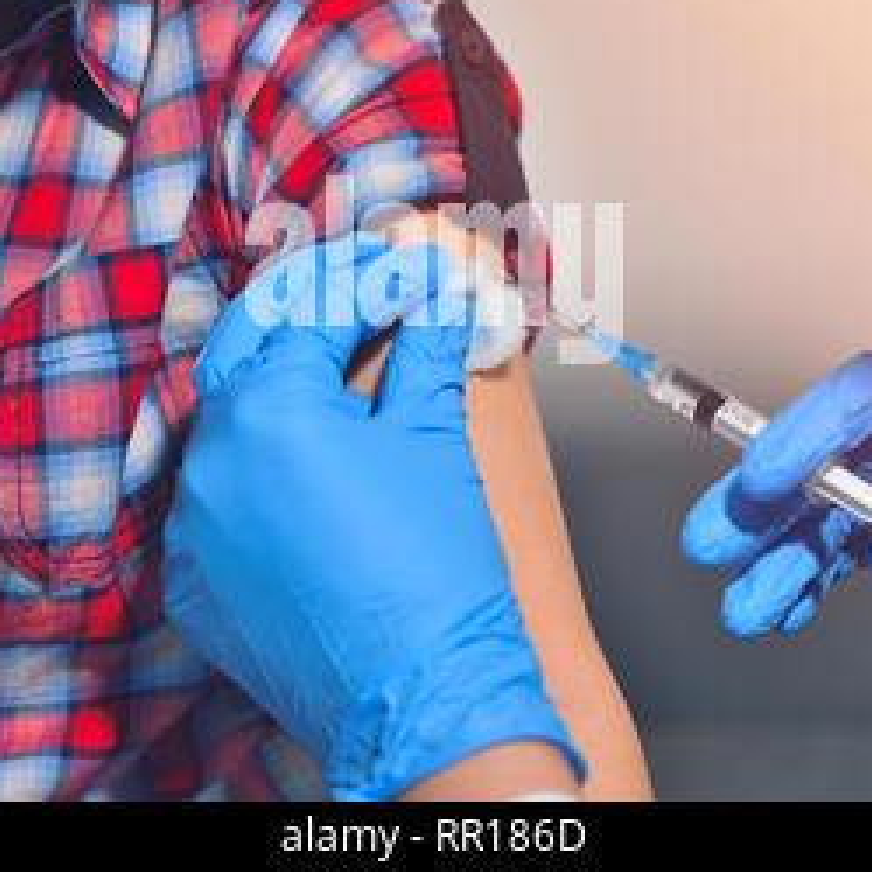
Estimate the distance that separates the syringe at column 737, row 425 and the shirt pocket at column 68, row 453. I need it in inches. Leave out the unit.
8.6

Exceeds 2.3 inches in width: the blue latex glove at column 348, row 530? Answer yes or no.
Yes.

